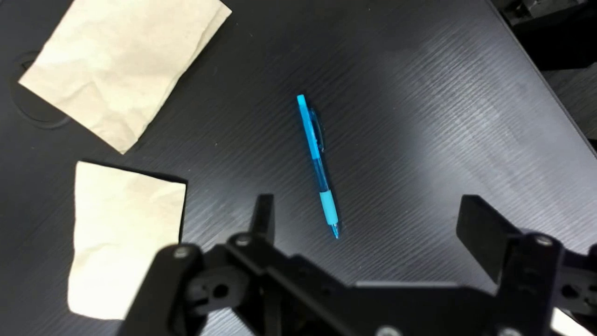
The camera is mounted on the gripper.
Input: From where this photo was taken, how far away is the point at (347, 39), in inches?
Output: ~11.3 inches
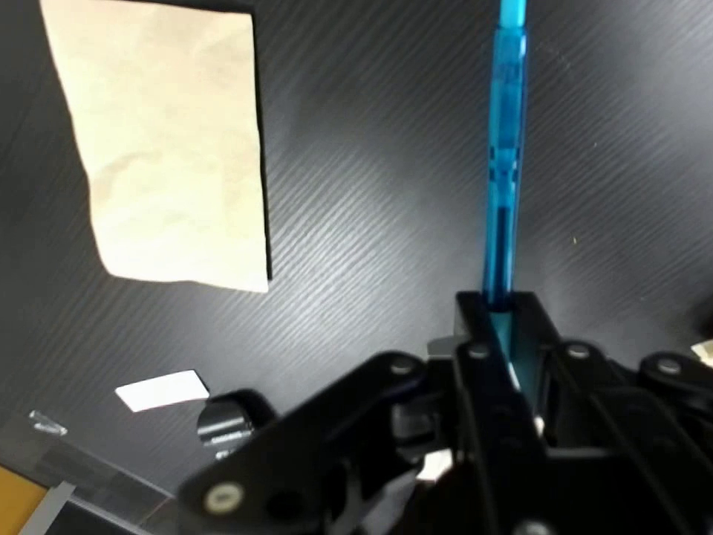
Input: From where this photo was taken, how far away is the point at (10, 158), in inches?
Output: ~13.2 inches
